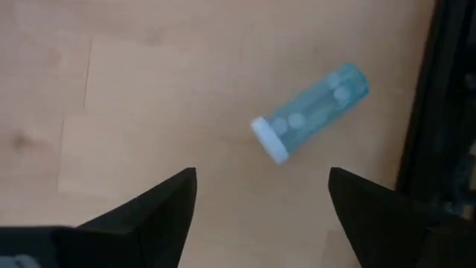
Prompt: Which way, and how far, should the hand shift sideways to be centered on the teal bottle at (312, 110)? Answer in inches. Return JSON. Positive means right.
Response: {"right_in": 1.3}

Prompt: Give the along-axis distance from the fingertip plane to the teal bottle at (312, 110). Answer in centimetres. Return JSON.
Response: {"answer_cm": 4.1}

